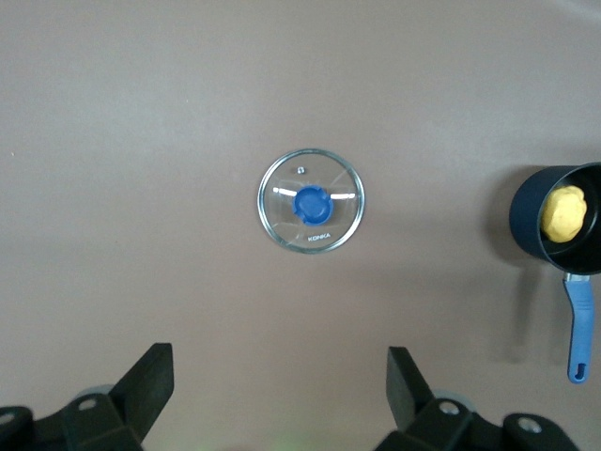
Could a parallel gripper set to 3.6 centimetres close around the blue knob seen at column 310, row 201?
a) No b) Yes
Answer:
a
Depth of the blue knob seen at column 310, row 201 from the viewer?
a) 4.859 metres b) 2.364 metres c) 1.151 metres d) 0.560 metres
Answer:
d
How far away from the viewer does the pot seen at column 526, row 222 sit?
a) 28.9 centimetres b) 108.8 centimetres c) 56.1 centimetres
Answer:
c
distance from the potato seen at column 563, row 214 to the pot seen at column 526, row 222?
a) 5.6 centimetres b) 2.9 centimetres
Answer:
a
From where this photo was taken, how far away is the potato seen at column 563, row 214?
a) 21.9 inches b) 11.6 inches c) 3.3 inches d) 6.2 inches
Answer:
a
